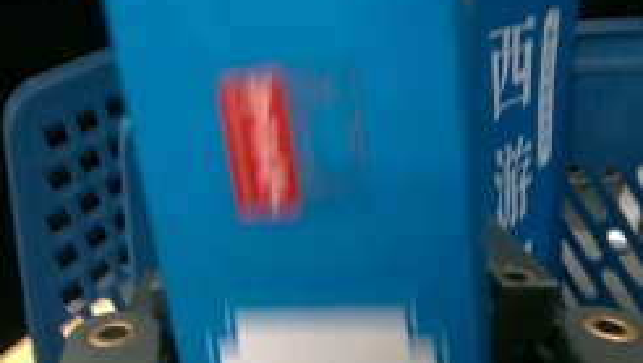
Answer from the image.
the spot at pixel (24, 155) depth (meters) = 0.24
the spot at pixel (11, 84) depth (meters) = 1.25
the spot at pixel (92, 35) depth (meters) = 1.44
